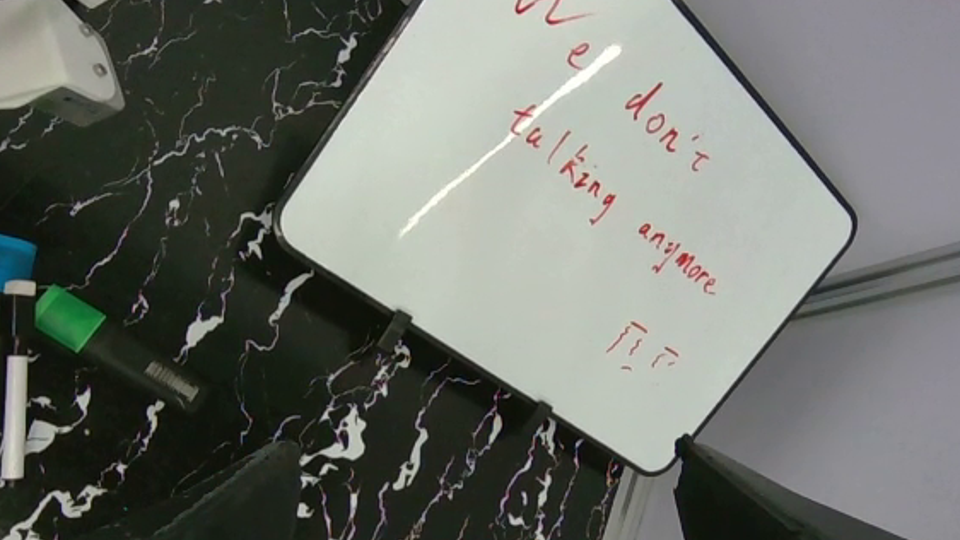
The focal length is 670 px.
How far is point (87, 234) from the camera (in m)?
0.406
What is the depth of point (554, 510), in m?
0.585
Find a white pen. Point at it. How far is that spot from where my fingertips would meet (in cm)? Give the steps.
Where the fingertips would meet: at (482, 455), depth ≈ 14.9 cm
White pen: at (17, 291), depth ≈ 35.9 cm
Ahead = object depth − fingertip depth = 35.9 − 14.9 = 21.0 cm
Right of the fingertips ≈ -25.4 cm
Down from the fingertips ≈ -6.1 cm
Straight-line distance = √(ahead² + right² + down²) = √(21.0² + (-25.4)² + (-6.1)²) = 33.5 cm
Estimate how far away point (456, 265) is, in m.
0.486
